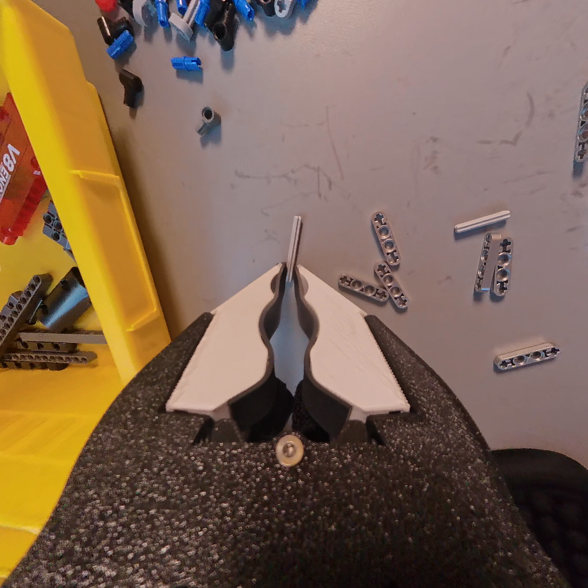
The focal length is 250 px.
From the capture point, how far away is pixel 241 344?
0.274 ft

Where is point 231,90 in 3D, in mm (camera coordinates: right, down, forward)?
(-34, -108, 132)

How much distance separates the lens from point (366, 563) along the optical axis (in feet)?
0.126

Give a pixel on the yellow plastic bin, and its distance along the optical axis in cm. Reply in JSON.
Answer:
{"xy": [95, 197], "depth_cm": 11.8}

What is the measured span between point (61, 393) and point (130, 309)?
0.117 m

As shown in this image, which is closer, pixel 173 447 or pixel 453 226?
pixel 173 447

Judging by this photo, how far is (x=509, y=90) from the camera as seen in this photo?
11.1 cm

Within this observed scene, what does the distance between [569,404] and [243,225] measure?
0.738 feet

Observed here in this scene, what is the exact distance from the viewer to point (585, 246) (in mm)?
123

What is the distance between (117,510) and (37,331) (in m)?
0.240

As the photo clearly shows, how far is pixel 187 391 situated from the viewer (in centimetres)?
6.8

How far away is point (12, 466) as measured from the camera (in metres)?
0.132

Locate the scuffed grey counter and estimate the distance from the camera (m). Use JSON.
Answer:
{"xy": [366, 143], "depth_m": 0.128}

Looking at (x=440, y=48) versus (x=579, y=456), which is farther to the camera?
(x=579, y=456)

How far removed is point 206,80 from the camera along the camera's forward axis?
13.2 centimetres

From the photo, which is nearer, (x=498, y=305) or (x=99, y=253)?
(x=99, y=253)

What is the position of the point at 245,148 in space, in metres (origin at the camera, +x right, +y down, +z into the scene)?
(-0.027, -0.082, 0.139)

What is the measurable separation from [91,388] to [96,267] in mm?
120

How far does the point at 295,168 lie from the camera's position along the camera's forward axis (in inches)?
5.42
